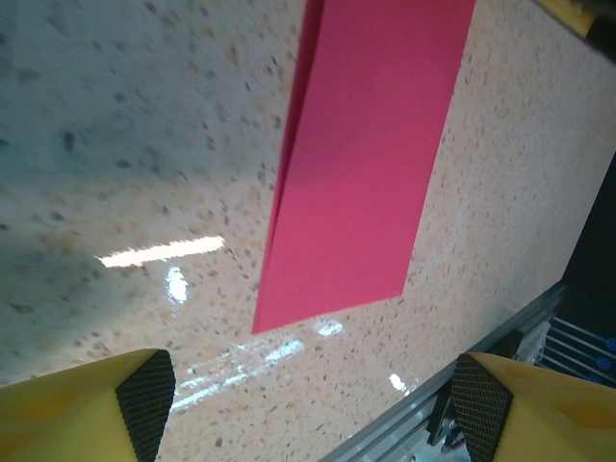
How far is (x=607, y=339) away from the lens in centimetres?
57.7

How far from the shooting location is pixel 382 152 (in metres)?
0.162

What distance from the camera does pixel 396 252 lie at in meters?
0.200

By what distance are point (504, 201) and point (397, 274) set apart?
13.5cm

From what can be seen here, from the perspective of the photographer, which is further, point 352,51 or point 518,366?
point 352,51

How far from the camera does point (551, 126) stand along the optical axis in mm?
298

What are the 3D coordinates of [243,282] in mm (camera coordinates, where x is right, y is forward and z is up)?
(-23, 134, -19)

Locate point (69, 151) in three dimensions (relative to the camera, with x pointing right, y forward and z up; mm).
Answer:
(-54, 84, 18)

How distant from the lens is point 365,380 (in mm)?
230

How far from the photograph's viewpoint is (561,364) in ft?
2.058

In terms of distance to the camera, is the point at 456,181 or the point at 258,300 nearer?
the point at 258,300

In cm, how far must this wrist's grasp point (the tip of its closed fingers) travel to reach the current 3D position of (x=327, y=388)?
12.0

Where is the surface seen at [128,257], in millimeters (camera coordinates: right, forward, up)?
(-49, 102, -7)

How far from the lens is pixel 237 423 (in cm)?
16.0

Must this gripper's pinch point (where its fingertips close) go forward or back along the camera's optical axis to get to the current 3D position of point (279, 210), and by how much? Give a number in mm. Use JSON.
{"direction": "forward", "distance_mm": 40}

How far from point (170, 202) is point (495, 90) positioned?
0.637 ft

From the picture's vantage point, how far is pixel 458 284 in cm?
28.1

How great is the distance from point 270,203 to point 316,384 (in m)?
0.110

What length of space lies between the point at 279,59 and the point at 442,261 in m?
0.180

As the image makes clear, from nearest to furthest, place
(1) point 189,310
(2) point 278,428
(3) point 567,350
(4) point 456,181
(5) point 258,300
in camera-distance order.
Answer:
(1) point 189,310, (5) point 258,300, (2) point 278,428, (4) point 456,181, (3) point 567,350

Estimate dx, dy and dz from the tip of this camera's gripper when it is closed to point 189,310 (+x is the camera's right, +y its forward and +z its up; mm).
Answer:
(-40, 29, 8)

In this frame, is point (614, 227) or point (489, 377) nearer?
point (489, 377)

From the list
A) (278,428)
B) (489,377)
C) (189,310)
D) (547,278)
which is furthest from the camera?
(547,278)

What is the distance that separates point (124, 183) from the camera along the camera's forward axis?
0.095 metres

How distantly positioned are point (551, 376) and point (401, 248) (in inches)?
5.17

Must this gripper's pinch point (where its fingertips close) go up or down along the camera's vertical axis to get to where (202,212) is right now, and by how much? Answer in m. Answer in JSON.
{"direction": "up", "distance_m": 0.040}

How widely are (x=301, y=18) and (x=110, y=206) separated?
7.7cm
